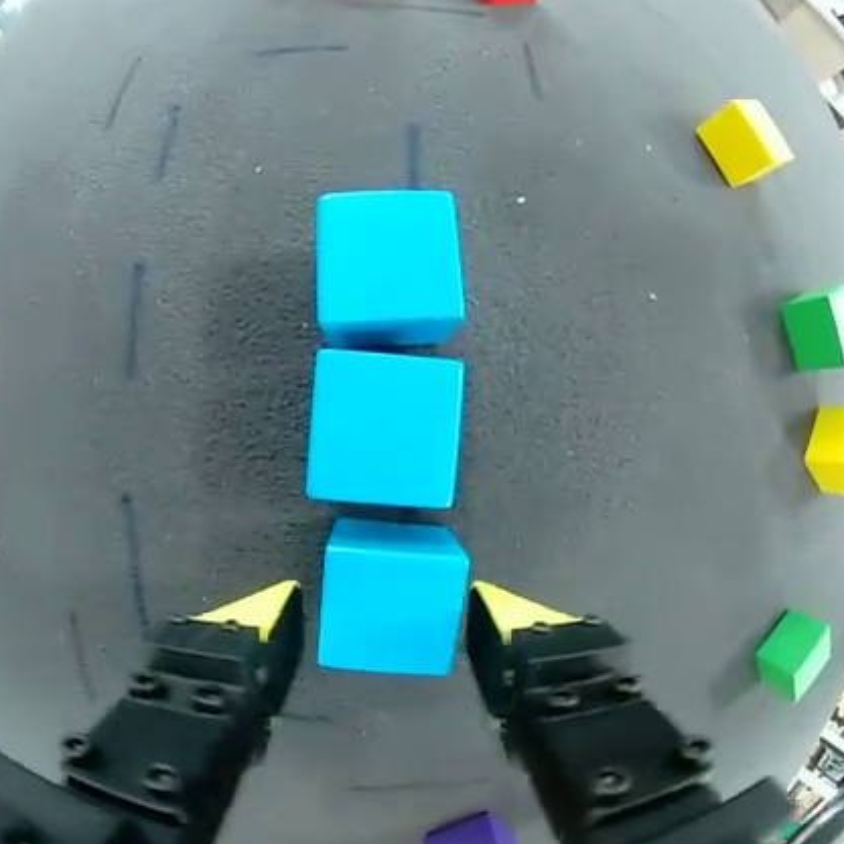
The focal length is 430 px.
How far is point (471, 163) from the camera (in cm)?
11.2
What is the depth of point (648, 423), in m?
0.115
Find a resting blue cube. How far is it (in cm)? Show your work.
Position in the image: (386, 408)
Endpoints: (310, 423), (460, 435)
Apparent size = sqrt((460 - 310)**2 + (435 - 423)**2) = 150 px
Physical size ~ 2.9 cm
Distance = focal length * physical size / apparent size = 430 * 2.9 / 150 = 8.3 cm
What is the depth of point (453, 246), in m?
0.082
